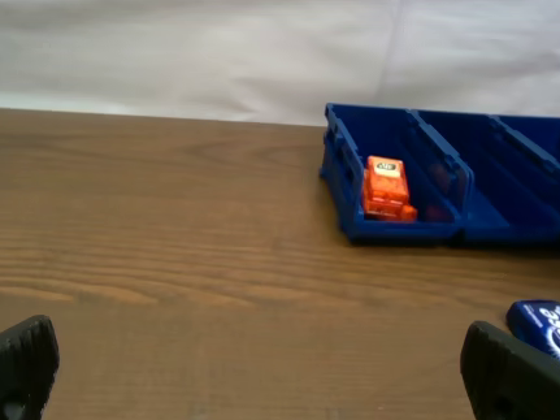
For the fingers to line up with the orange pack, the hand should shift 10.9 centimeters right.
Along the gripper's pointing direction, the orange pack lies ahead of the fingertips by 29.7 centimeters.
